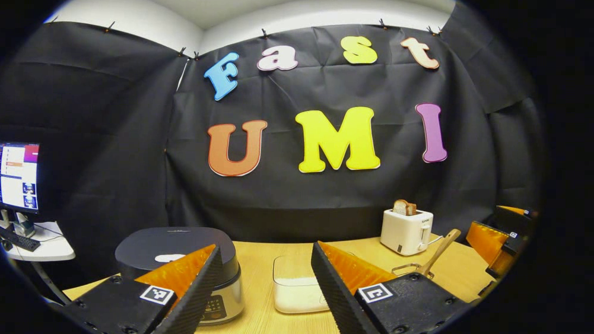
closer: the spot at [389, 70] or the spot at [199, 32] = The spot at [389, 70].
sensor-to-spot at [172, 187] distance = 811 millimetres.
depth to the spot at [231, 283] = 212 millimetres.
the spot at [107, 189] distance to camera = 530 millimetres.
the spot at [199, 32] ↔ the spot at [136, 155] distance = 1698 millimetres.
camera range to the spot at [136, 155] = 677 millimetres.
